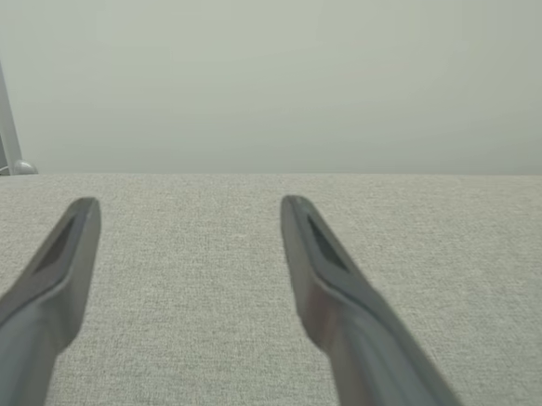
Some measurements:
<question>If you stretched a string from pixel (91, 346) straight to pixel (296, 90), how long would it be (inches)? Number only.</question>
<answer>19.5</answer>
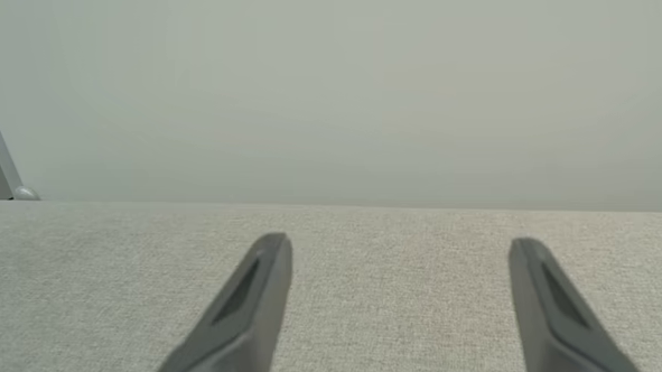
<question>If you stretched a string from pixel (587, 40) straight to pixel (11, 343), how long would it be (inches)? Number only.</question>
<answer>22.5</answer>
